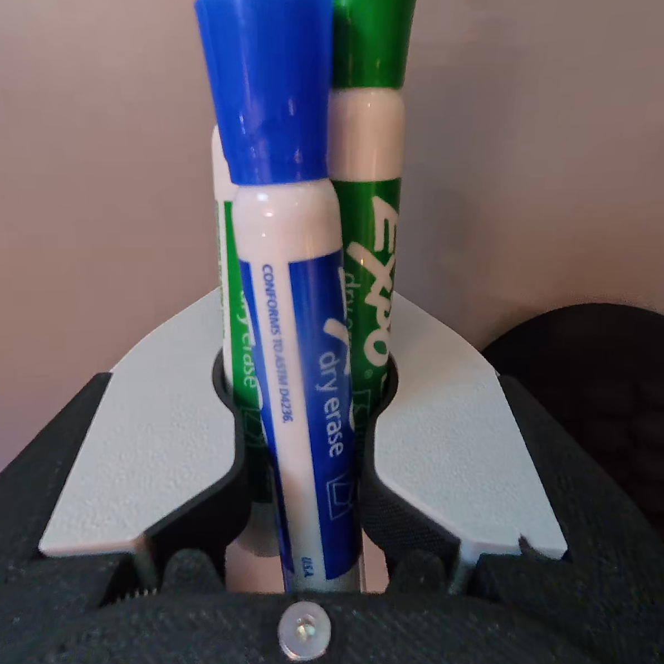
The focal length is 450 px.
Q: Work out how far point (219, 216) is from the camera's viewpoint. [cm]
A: Approx. 8.0 centimeters.
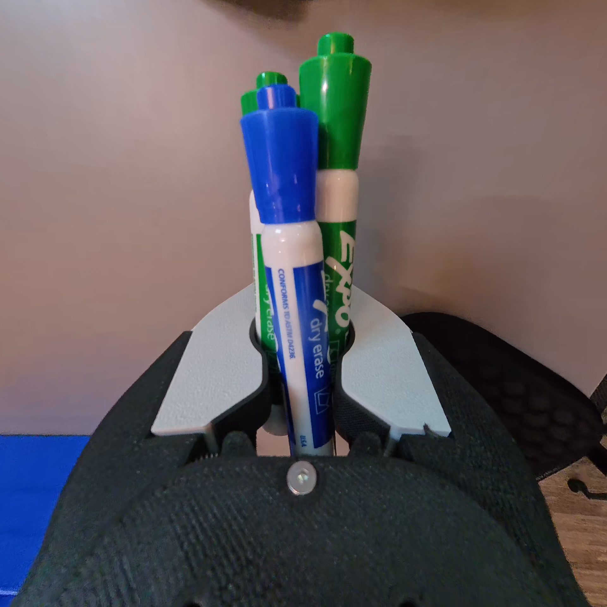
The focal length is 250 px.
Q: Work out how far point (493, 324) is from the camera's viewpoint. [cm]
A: Approx. 16.2 centimeters.
